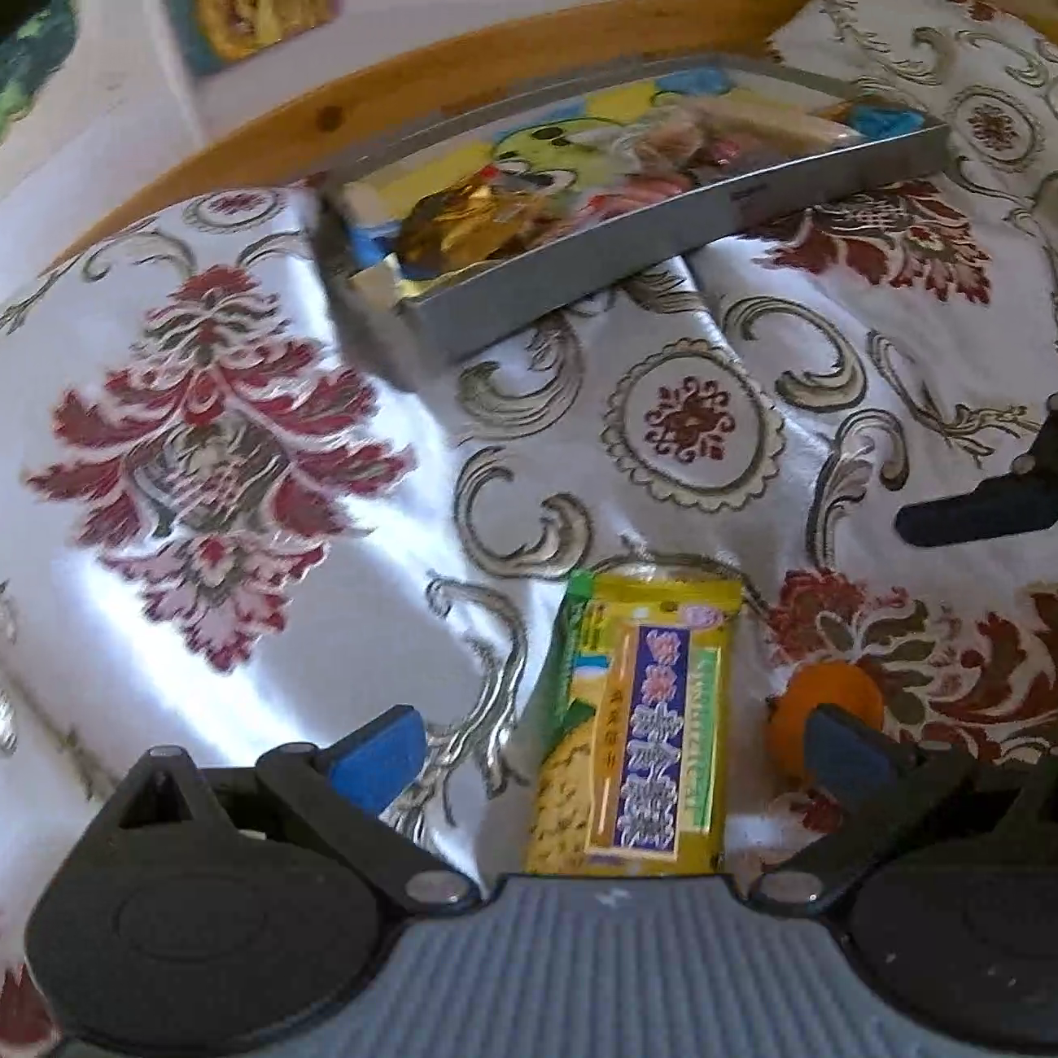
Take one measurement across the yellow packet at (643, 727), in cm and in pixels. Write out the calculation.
Physical size: about 4.9 cm
Edge pixels: (549, 720), (724, 733)
Apparent size = sqrt((724 - 549)^2 + (733 - 720)^2) = 175 px
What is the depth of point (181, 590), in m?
0.16
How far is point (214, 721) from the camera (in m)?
0.14
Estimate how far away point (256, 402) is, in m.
0.20
